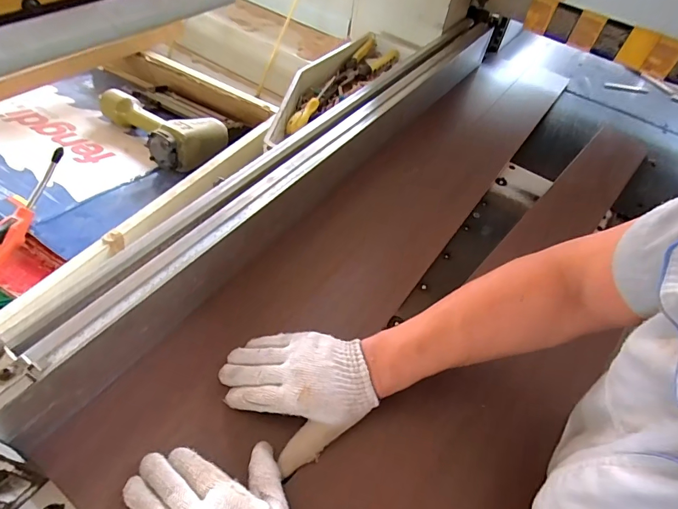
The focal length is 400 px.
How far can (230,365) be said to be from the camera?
1.518 ft

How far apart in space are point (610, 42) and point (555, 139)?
0.224 m

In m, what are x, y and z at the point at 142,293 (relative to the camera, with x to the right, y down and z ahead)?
(-0.210, 0.042, 0.430)

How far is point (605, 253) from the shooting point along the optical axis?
1.197 feet

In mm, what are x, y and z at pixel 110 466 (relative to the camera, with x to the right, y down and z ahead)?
(-230, 214, 406)

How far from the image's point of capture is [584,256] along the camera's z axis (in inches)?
14.82

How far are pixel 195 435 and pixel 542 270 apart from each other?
401 millimetres

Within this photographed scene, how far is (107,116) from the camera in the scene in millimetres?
813

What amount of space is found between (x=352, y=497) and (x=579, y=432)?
227 mm

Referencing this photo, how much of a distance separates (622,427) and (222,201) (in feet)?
1.580

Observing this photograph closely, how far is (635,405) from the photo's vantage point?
0.293 meters

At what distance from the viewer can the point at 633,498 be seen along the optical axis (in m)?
0.237

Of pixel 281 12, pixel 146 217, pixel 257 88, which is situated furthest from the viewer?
pixel 281 12

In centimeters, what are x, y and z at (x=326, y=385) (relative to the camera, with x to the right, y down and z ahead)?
(-1.3, 13.3, 41.0)

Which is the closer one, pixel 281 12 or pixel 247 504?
pixel 247 504

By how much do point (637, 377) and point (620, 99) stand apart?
1.154 meters

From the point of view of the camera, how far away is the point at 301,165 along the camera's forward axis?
0.588 metres

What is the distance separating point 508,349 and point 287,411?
0.767 ft

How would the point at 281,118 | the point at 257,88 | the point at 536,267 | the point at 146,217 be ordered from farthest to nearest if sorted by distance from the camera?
1. the point at 257,88
2. the point at 281,118
3. the point at 146,217
4. the point at 536,267

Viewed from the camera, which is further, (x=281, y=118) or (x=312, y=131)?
(x=281, y=118)

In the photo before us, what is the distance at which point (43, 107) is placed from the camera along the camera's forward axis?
0.839m

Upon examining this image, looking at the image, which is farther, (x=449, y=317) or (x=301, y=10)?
(x=301, y=10)

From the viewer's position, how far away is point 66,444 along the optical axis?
1.348 feet
